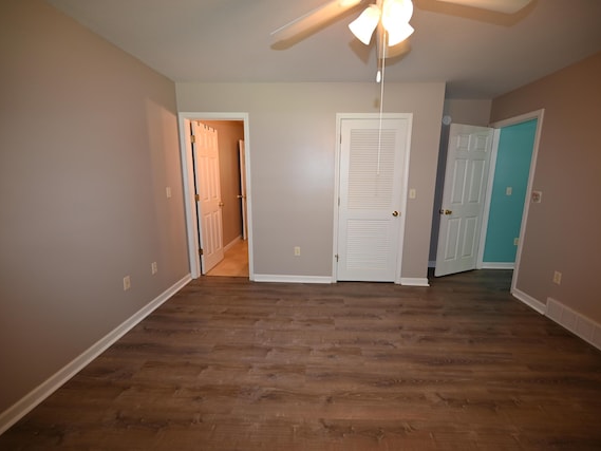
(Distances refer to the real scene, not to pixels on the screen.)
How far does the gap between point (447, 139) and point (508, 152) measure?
0.88m

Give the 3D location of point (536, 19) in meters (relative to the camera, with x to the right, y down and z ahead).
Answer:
(1.56, -1.36, 1.56)

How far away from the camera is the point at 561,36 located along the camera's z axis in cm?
174

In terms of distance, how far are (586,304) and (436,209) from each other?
184 cm

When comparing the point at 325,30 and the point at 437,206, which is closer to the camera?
the point at 325,30

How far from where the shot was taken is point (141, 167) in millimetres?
2375

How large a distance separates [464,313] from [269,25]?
3.07 m

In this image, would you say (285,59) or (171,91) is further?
(171,91)

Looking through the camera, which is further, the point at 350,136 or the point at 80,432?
the point at 350,136

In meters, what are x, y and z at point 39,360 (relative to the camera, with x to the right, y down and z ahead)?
(-1.59, 0.83, 1.57)

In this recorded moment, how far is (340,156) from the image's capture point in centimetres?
291

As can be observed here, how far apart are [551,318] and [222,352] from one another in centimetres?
309

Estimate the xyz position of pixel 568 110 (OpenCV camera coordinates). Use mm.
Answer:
(2503, -1072, 2193)

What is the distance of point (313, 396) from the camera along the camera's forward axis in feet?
5.07

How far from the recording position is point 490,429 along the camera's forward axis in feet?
4.33

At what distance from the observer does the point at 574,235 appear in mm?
2131

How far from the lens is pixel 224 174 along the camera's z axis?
4.38 meters

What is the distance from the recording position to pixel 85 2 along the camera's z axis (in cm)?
156

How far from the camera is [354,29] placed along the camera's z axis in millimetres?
1333

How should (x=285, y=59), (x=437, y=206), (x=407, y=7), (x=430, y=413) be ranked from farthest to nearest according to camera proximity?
1. (x=437, y=206)
2. (x=285, y=59)
3. (x=430, y=413)
4. (x=407, y=7)

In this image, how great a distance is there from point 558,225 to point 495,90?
1.73 meters

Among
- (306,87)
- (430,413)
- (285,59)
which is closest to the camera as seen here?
(430,413)

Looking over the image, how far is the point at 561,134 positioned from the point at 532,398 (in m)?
2.35
